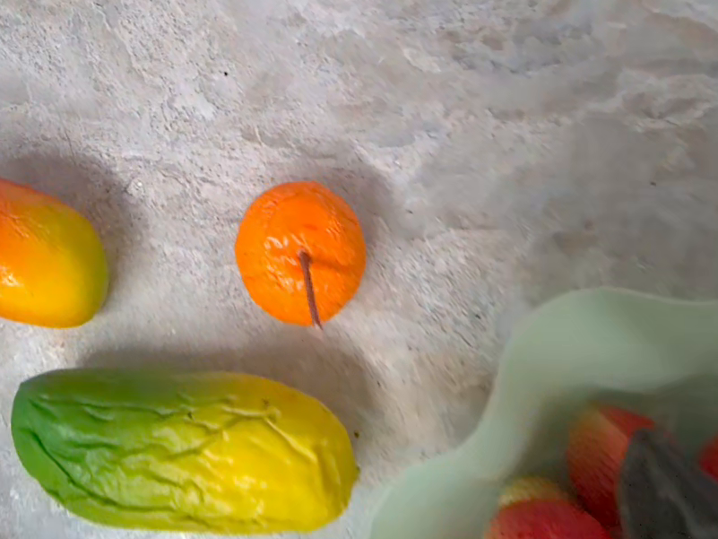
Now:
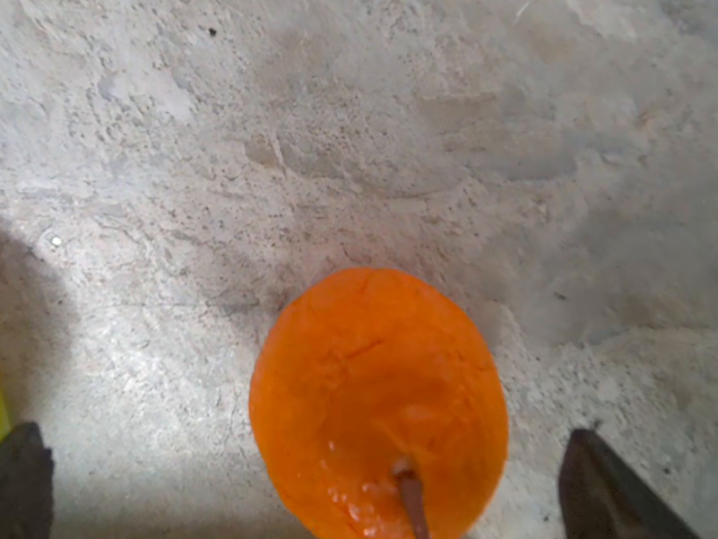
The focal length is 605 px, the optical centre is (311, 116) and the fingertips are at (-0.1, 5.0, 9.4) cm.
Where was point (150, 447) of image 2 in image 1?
[182, 303]
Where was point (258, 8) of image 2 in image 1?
[249, 61]
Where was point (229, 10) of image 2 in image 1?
[234, 63]
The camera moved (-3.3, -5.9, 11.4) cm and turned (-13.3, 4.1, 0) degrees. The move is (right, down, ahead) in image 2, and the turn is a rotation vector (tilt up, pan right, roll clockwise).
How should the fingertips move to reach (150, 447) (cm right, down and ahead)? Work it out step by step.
In image 1: (182, 303)
Lens distortion: small
Corrected for the turn = (182, 303) rotated by (13.3, -4.1, 0) degrees = (142, 159)
Disparity in y = 159 - 447 = -288 px
Pixels from centre = 159 - 116 = 43 px
Depth = (focal length * move down - pixels from centre * move ahead) / disparity = (605 * (-5.9) - 43 * 11.4) / (-288) = (-3569.5 - 490.2) / (-288) = -4059.7 / (-288) = 14.1 cm
Right of the camera ≈ -3.7 cm
Down from the camera ≈ 7.2 cm
From the fingertips = (right, down, depth) - fingertips = (-3.7, 7.2, 14.1) - (-0.1, 5.0, 9.4) = (-3.6, 2.2, 4.7) cm
Between the fingers? no
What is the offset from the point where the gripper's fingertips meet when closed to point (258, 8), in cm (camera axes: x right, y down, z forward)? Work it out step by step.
In image 1: (249, 61)
Lens distortion: small
Corrected for the turn = (249, 61) rotated by (13.3, -4.1, 0) degrees = (200, -88)
Disparity in y = -88 - 8 = -96 px
Pixels from centre = -88 - 116 = -204 px
Depth = (focal length * move down - pixels from centre * move ahead) / disparity = (605 * (-5.9) - (-204) * 11.4) / (-96) = (-3569.5 - (-2325.6)) / (-96) = -1243.9 / (-96) = 13.0 cm
Right of the camera = (x - centre x) * depth / focal length = (258 - 311) * 13.0 / 605 = -1.1 cm
Down from the camera = (y - centre y) * depth / focal length = (8 - 116) * 13.0 / 605 = -2.3 cm
From the fingertips = (right, down, depth) - fingertips = (-1.1, -2.3, 13.0) - (-0.1, 5.0, 9.4) = (-1.0, -7.3, 3.6) cm
Between the fingers? no
